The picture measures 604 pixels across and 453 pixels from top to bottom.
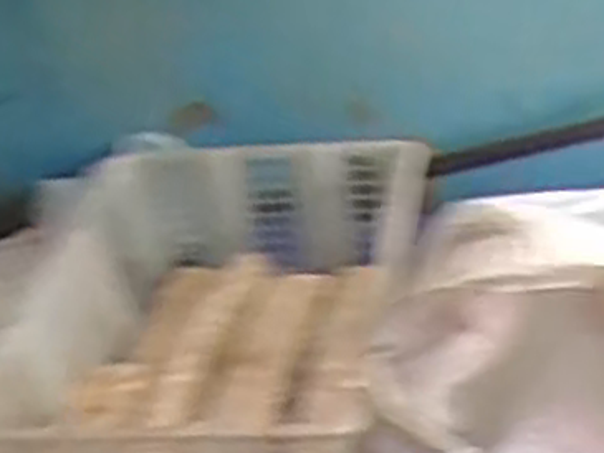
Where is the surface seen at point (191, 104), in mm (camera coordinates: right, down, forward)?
(-135, -148, 1436)

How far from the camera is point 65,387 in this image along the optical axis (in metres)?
1.12

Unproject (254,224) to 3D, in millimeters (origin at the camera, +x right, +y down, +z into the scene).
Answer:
(-54, -3, 1322)

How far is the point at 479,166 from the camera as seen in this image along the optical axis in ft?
4.33

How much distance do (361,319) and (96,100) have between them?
0.43m

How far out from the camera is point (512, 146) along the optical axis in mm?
1304

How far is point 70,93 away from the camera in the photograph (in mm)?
1363

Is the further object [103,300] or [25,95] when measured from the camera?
[25,95]

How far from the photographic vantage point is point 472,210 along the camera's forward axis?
51.40 inches

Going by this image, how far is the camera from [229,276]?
4.264 ft

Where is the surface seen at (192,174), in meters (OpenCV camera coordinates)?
(-0.118, -0.057, 1.276)

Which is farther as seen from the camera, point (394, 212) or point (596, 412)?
point (394, 212)

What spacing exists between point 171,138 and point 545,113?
488 millimetres

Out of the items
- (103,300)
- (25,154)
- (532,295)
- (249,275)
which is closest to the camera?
(532,295)

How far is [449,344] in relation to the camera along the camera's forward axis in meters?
0.89

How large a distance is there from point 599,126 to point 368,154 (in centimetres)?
26.1

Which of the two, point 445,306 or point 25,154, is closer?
point 445,306

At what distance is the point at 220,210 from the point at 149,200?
8.1cm

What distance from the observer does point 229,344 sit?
3.797ft

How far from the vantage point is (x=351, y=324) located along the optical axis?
1.19 metres

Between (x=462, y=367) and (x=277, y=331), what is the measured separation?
0.33 m

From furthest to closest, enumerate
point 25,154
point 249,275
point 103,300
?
point 25,154, point 249,275, point 103,300

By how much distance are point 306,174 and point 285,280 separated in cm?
11.7
